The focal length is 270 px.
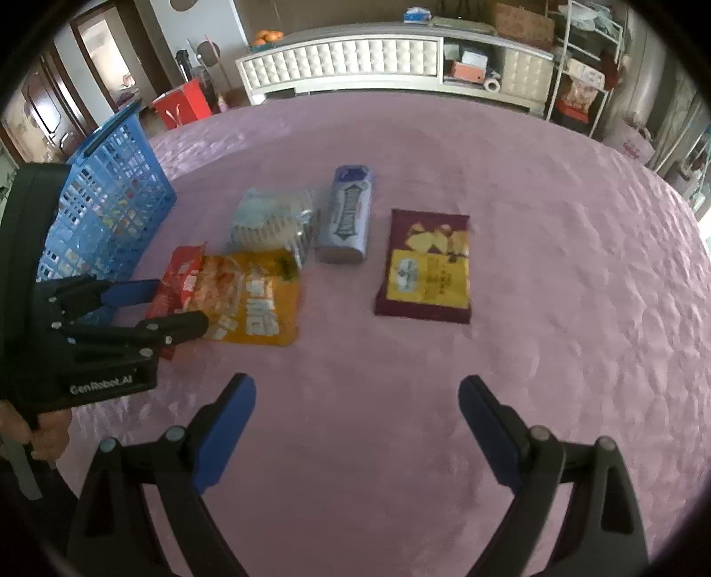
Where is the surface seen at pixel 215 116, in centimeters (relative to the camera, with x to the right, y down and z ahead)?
(-23.8, -31.0, 33.1)

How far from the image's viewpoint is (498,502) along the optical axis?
0.100 m

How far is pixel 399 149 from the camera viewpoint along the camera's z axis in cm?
21.7

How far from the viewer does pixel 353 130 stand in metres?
0.240

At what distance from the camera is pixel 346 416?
0.434ft

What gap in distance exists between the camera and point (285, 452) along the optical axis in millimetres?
127

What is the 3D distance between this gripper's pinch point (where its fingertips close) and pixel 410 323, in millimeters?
42

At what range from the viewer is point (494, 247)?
0.163 m

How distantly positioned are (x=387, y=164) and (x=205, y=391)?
22.0cm

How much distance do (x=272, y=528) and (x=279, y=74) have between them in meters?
1.751

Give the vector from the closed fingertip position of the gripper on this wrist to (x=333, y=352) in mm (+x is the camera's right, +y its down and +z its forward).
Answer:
(-14, -8, 19)

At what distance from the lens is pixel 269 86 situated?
1.161 metres

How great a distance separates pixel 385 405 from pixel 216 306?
125 millimetres

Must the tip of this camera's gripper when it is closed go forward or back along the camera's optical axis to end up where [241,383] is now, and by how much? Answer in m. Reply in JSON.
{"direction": "back", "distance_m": 0.035}

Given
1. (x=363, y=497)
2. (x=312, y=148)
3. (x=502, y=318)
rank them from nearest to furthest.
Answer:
(x=363, y=497) < (x=502, y=318) < (x=312, y=148)

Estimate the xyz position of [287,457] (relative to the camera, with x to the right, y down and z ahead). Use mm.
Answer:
(-38, 84, 125)

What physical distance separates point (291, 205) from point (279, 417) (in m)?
0.139

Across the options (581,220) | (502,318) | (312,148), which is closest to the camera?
(502,318)

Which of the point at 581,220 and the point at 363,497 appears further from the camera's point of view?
the point at 581,220

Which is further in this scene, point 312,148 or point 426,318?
point 312,148

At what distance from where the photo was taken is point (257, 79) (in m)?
1.112

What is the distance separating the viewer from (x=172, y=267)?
0.180m

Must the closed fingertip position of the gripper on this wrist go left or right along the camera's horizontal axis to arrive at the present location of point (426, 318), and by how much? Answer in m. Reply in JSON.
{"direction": "right", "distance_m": 0.037}

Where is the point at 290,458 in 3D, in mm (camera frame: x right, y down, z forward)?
(-35, 84, 125)

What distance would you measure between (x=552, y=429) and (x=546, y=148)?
27.5cm

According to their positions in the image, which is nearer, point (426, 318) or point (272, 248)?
point (426, 318)

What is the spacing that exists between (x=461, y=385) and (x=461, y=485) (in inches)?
2.35
